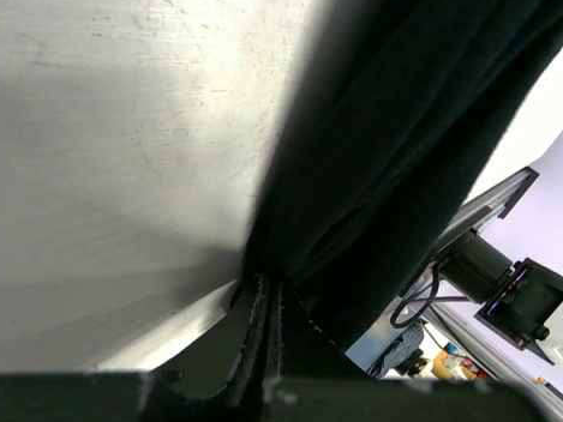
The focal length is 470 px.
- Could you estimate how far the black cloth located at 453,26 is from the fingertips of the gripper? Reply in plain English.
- 87 mm, roughly.
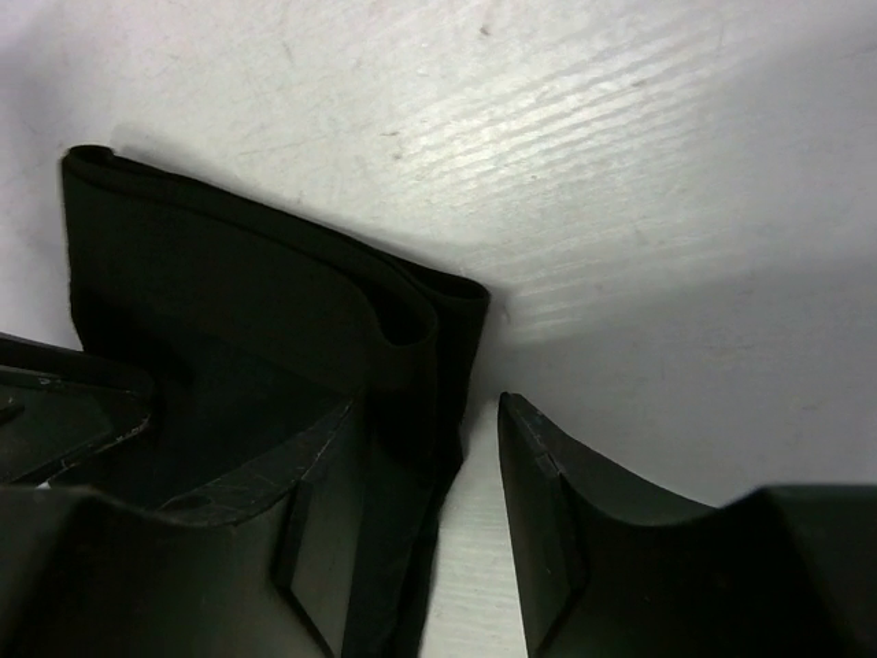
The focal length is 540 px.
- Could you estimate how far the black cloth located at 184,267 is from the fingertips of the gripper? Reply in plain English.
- 94 mm, roughly.
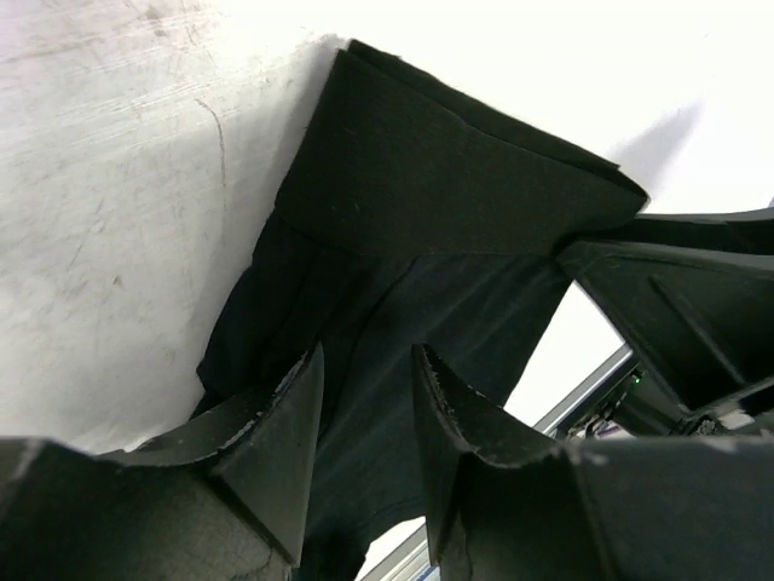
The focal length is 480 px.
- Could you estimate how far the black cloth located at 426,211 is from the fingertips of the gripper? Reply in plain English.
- 46 mm, roughly.
